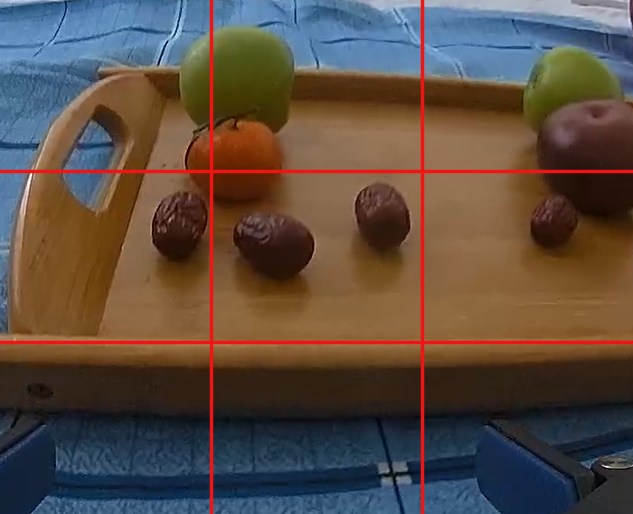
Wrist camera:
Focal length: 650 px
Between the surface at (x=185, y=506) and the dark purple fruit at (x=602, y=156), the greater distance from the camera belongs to the dark purple fruit at (x=602, y=156).
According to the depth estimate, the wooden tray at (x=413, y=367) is 17 cm from the camera.
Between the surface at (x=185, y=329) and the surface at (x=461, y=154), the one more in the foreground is the surface at (x=185, y=329).
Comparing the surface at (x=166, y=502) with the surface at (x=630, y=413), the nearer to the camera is the surface at (x=166, y=502).
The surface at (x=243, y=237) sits 23 cm from the camera.
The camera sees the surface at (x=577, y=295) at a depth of 24 cm.
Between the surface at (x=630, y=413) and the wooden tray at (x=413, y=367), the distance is 8 cm.
